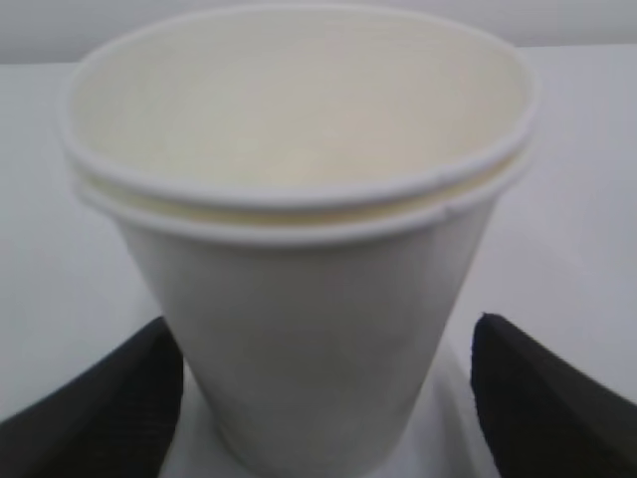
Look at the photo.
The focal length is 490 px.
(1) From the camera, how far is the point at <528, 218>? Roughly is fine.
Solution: 0.18 meters or so.
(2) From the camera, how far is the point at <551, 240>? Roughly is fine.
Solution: 0.17 meters or so.
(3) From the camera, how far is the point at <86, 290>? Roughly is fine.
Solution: 0.15 meters or so.
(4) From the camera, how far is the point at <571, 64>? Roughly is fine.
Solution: 0.30 meters or so.
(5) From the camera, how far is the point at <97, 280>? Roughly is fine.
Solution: 0.16 meters or so.
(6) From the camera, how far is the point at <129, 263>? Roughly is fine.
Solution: 0.16 meters or so.
